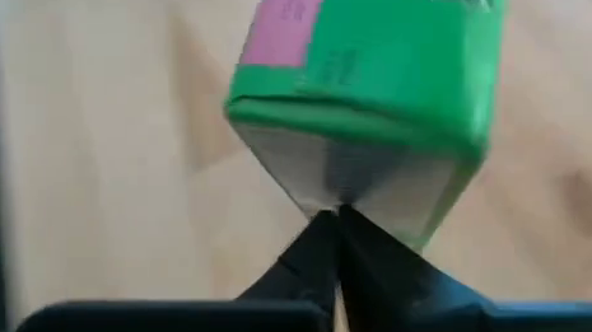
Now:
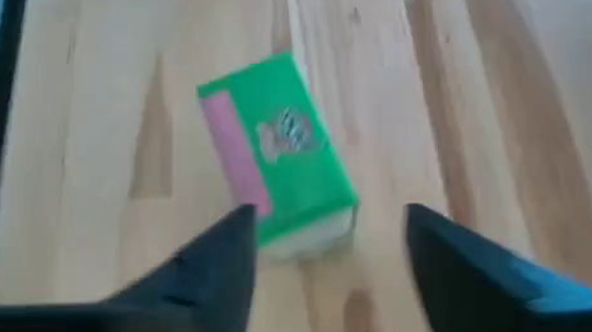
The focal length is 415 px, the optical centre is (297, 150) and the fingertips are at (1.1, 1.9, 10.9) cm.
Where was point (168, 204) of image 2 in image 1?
[236, 163]
